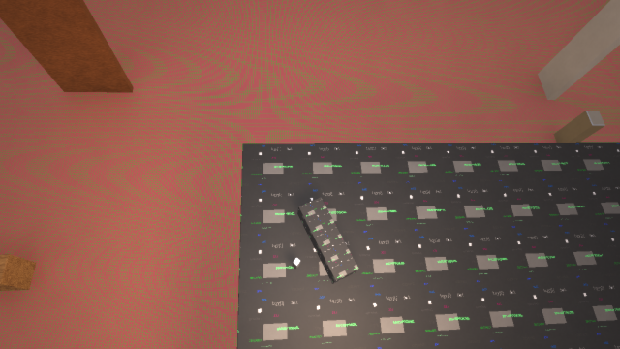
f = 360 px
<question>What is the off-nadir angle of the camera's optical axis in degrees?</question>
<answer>25 deg</answer>
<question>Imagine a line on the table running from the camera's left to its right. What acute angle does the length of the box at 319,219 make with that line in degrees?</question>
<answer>64 deg</answer>
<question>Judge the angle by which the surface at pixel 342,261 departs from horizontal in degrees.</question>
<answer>0 deg</answer>
